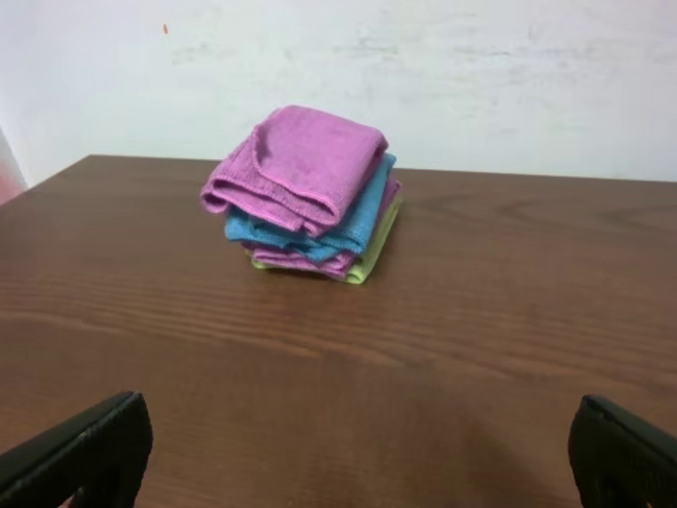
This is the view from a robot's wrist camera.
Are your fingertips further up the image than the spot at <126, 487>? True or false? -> True.
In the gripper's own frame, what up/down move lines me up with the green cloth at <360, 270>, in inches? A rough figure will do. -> It's 5 inches down.
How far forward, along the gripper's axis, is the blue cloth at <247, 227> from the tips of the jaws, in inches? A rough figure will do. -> Around 11 inches forward.
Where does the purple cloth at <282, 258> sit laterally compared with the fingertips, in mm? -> About 65 millimetres to the left.
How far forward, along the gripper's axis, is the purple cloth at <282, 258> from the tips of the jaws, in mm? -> 287 millimetres from the fingertips.
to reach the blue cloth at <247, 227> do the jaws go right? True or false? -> False.
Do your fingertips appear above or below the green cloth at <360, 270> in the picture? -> The fingertips appear below the green cloth at <360, 270> in the picture.
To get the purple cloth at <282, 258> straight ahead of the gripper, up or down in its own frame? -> Shift down.
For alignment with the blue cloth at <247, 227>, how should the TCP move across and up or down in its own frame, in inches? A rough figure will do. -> The gripper should go 4 inches to the left and 3 inches down.
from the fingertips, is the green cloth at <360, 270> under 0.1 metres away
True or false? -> False.
